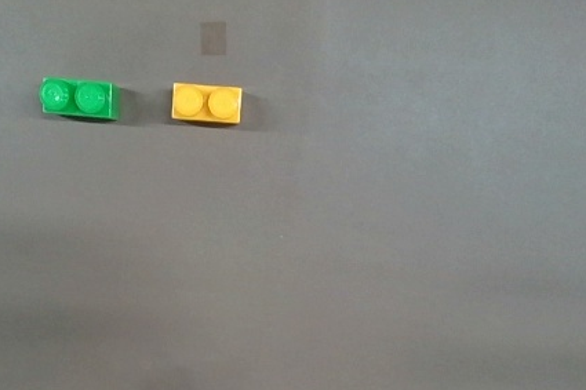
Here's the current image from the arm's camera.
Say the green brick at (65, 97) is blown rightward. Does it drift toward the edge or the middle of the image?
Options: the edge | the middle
the middle
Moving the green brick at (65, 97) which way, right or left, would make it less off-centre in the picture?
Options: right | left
right
